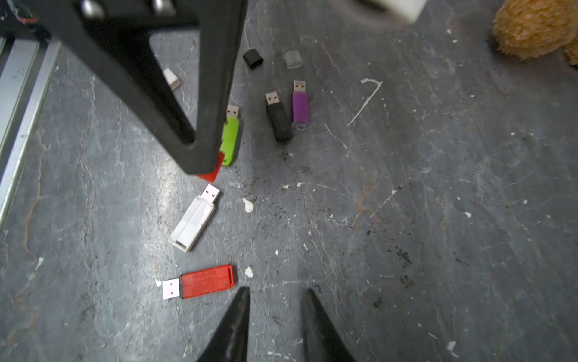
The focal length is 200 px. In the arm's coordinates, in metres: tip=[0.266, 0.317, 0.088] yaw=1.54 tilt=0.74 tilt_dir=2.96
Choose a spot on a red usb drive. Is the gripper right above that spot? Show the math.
Red usb drive: at (205, 282)
Going straight down, the gripper lands at: (266, 272)
Gap right in the image ~ -0.049 m
Gap up in the image ~ -0.007 m
Image right, in the arm's axes = (cos(yaw), sin(yaw)) = (cos(1.54), sin(1.54)) = (0.031, 1.000)
Image up, in the arm's axes = (-sin(yaw), cos(yaw)) = (-1.000, 0.031)
Move = gap right * image right + gap up * image up = -0.049 * (0.031, 1.000) + (-0.007) * (-1.000, 0.031) = (0.005, -0.049) m
Goal = tip + move = (0.266, 0.317) + (0.005, -0.049) = (0.271, 0.268) m
Length of the move = sqrt(0.005**2 + (-0.049)**2) = 0.049 m
Lined up (within 0.02 m)? 0.049 >= 0.02, so no
